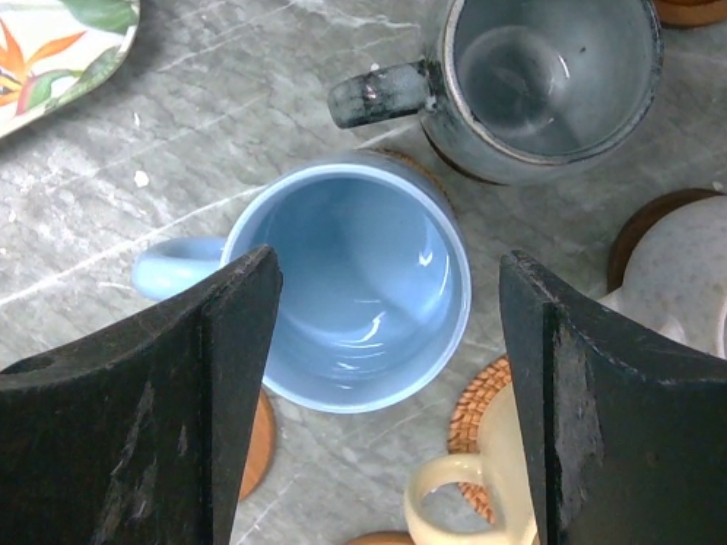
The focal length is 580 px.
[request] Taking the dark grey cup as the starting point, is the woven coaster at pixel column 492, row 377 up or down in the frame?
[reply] down
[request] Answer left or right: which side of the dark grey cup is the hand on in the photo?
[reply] left
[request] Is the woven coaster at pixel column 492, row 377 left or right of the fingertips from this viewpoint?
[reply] right
